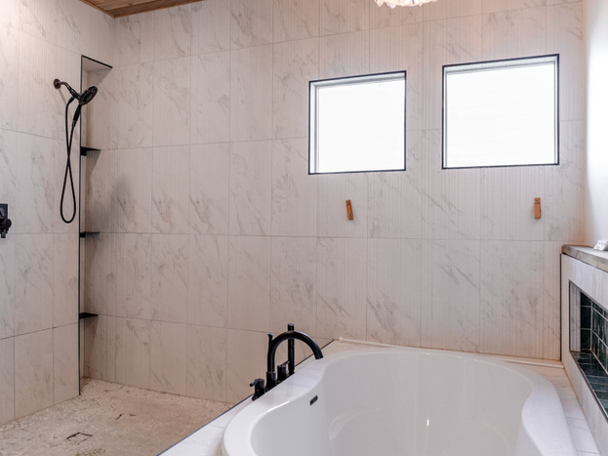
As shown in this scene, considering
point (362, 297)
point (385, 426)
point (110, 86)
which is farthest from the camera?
point (110, 86)

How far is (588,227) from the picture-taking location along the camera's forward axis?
7.80ft

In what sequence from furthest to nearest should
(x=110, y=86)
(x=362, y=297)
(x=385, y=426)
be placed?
(x=110, y=86) → (x=362, y=297) → (x=385, y=426)

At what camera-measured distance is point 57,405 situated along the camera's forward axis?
2888 mm

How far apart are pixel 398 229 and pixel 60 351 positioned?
6.98 ft

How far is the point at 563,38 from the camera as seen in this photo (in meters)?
2.52

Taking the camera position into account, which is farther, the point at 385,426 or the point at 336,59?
the point at 336,59

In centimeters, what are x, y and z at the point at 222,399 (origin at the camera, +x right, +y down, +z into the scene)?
(-51, 106, 309)

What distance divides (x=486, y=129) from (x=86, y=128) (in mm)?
2538

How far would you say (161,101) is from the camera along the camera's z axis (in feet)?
10.5

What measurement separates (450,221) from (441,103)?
0.60m

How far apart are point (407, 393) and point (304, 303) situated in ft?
2.51

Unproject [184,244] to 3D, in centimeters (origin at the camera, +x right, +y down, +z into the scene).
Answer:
(-76, 11, 313)

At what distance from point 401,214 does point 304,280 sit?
0.65 meters

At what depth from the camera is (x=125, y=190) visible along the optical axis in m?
3.26

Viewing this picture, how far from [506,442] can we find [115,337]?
2.40 metres

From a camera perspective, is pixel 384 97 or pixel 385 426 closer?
pixel 385 426

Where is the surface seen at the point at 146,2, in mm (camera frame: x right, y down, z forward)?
(-1011, -1449, 3119)

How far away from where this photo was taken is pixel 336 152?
292 centimetres

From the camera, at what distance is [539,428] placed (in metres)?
1.68

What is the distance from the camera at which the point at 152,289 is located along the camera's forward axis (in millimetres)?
3209

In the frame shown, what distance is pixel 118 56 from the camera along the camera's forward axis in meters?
3.32
